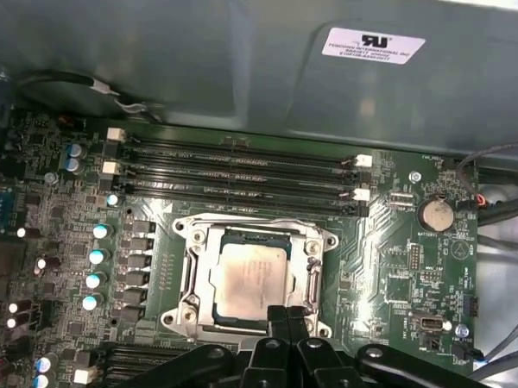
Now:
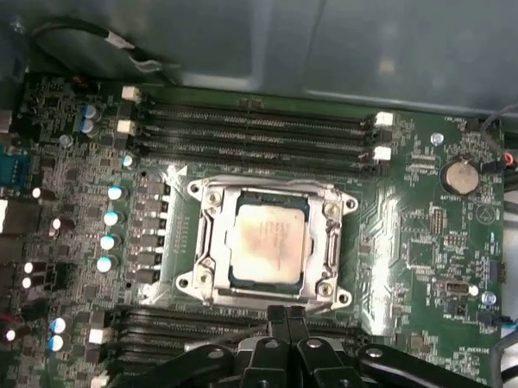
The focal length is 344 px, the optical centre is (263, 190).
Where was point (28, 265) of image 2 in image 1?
[13, 305]
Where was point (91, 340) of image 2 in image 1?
[76, 380]
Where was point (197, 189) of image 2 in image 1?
[182, 226]
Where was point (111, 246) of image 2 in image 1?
[97, 284]
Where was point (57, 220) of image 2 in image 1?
[42, 260]
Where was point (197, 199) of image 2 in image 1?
[182, 237]
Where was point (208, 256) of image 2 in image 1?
[193, 293]
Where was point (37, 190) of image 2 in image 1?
[22, 230]
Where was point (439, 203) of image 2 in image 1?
[416, 239]
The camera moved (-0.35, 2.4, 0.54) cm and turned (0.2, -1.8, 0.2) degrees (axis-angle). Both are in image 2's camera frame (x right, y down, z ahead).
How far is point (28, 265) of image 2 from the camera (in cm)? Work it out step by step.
In image 1: (13, 305)
Lens distortion: small
Corrected for the turn = (13, 305) rotated by (-0.2, 1.8, -0.2) degrees = (29, 305)
Disparity in y = 305 - 265 = 40 px
Pixels from centre = 305 - 190 = 115 px
Depth = (focal length * move down - pixels from centre * move ahead) / disparity = (344 * 2.4 - 115 * 0.54) / 40 = (825.6 - 62.1) / 40 = 763.5 / 40 = 19.1 cm
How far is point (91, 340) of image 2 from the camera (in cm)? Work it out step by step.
In image 1: (76, 380)
Lens distortion: small
Corrected for the turn = (76, 380) rotated by (-0.2, 1.8, -0.2) degrees = (90, 379)
Disparity in y = 379 - 340 = 39 px
Pixels from centre = 379 - 190 = 189 px
Depth = (focal length * move down - pixels from centre * move ahead) / disparity = (344 * 2.4 - 189 * 0.54) / 39 = (825.6 - 102.06) / 39 = 723.54 / 39 = 18.6 cm
